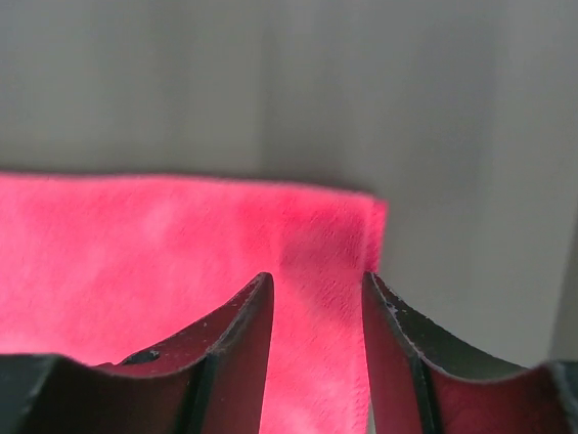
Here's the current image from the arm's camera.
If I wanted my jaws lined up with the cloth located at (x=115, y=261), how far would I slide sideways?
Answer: left by 8.4 centimeters
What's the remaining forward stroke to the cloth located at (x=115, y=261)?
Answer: 1.5 centimeters
